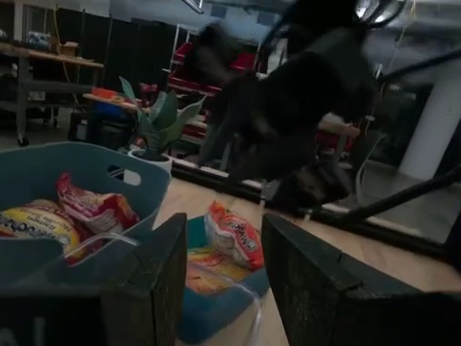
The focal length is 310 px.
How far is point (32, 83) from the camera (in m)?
2.895
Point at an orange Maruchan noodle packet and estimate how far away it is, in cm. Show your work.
Location: (233, 236)
Edges: (224, 254), (245, 221)
Apparent span = sqrt((245 - 224)^2 + (254 - 221)^2) = 39 px
Actual span ≈ 5.0 cm
Distance from the camera = focal length * actual span / apparent span = 310 * 5.0 / 39 = 39.7 cm
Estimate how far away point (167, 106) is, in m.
0.614
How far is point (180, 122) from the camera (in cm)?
62.2
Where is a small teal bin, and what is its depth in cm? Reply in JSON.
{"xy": [210, 311], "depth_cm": 30.0}
